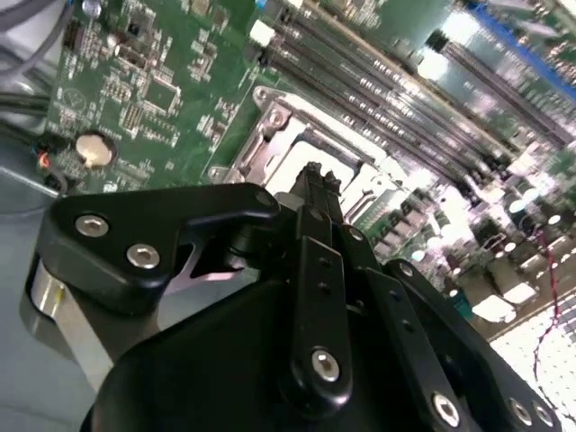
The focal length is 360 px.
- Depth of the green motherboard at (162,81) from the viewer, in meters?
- about 0.184 m
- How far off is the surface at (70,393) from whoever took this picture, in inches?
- about 6.1 in
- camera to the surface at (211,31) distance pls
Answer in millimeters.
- about 169 mm
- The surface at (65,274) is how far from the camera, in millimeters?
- about 70 mm
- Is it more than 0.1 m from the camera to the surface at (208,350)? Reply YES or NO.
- NO
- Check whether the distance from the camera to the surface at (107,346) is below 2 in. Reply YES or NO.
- NO
